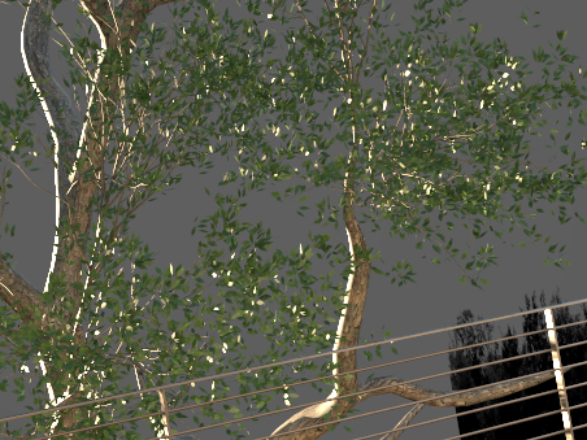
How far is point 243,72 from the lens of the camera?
7791 mm

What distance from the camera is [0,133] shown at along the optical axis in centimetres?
724

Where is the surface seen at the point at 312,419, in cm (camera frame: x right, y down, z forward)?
(18, 186, 1085)

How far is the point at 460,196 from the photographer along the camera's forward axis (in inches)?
285

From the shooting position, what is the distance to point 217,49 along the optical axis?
7.55 m

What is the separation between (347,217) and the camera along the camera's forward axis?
30.6ft

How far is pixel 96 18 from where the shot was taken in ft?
37.8

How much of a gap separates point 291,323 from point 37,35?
25.3ft

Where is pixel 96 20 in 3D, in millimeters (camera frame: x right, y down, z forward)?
(-1963, -2007, 11547)

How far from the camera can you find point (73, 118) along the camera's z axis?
13093 mm

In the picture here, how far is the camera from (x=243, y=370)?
13.6ft

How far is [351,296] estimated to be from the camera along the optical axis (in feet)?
32.2

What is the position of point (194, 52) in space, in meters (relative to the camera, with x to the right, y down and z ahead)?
(-0.69, -1.17, 7.98)
